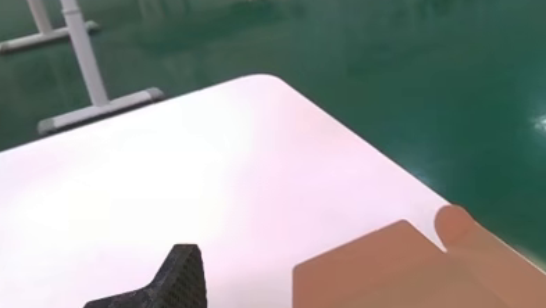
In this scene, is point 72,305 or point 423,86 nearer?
point 72,305

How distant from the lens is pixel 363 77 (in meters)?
2.630

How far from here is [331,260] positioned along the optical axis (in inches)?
21.27

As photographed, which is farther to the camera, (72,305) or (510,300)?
(72,305)

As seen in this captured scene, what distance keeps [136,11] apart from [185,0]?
0.883ft

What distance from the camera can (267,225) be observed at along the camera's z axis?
70.8cm

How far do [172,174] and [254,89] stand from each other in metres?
0.239

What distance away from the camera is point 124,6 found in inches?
134.25

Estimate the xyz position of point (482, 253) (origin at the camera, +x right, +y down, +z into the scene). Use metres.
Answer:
(0.202, 0.095, 0.558)

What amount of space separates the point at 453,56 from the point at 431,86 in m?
0.276

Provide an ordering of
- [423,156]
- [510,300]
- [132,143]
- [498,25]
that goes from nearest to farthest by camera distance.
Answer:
1. [510,300]
2. [132,143]
3. [423,156]
4. [498,25]

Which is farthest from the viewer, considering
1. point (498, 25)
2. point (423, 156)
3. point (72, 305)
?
point (498, 25)

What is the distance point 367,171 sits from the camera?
766 mm

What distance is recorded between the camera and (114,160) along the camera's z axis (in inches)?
33.99

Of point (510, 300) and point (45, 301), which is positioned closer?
point (510, 300)

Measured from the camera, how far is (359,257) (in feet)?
1.794

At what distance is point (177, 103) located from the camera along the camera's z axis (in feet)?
3.211

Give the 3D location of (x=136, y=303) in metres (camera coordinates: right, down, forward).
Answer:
(-0.026, 0.029, 0.120)

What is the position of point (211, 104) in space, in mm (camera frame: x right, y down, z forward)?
(-91, -73, 966)

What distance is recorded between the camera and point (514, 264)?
54.0 cm

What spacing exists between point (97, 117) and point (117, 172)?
1.616 meters

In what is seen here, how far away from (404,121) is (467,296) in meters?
1.842

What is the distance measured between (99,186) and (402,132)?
1.617 metres
